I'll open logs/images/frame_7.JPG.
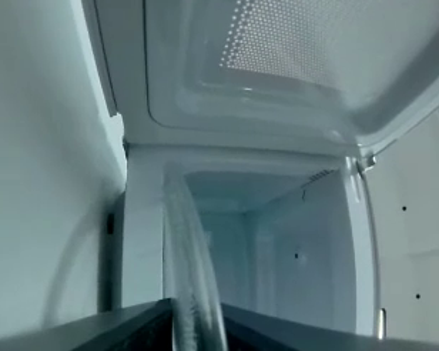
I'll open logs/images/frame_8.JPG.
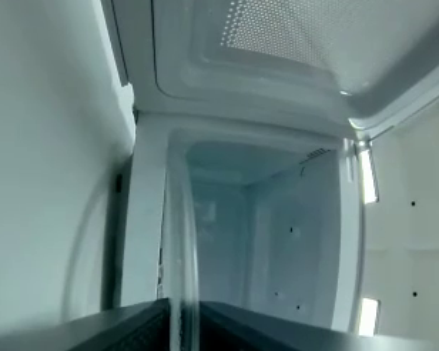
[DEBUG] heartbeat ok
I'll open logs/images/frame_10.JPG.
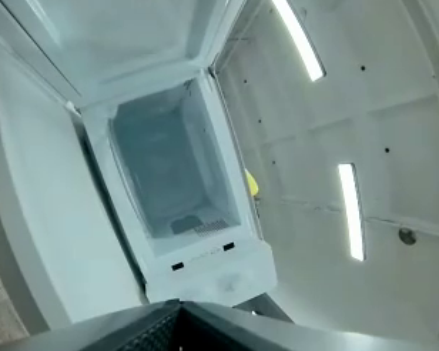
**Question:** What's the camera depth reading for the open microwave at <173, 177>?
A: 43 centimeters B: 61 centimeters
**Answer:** B: 61 centimeters

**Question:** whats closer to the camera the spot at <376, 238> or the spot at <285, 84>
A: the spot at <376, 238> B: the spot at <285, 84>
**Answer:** A: the spot at <376, 238>

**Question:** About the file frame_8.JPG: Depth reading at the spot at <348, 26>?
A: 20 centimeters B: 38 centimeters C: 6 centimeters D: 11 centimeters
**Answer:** D: 11 centimeters

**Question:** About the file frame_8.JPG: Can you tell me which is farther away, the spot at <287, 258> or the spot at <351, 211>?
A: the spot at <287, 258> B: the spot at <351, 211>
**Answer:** A: the spot at <287, 258>

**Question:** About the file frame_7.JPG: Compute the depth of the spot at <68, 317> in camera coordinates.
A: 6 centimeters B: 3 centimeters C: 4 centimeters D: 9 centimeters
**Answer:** D: 9 centimeters

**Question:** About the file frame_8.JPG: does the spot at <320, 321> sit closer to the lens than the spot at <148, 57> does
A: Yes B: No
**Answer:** B: No

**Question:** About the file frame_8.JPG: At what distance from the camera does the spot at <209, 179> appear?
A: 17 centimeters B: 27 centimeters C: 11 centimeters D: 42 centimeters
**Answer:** D: 42 centimeters

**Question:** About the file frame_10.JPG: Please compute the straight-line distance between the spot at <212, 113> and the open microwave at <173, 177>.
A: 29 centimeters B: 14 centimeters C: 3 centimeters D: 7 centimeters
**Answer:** A: 29 centimeters

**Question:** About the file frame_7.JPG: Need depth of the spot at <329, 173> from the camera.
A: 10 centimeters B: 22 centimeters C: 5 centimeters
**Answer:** B: 22 centimeters

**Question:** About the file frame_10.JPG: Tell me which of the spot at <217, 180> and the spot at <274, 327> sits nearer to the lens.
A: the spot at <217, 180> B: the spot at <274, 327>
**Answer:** B: the spot at <274, 327>

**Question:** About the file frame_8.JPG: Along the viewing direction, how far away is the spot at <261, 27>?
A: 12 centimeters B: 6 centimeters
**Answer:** A: 12 centimeters

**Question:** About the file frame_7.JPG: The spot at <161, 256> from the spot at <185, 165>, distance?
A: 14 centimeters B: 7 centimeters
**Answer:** B: 7 centimeters

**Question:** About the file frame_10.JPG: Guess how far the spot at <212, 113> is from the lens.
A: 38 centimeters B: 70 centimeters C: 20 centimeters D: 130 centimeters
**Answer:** A: 38 centimeters

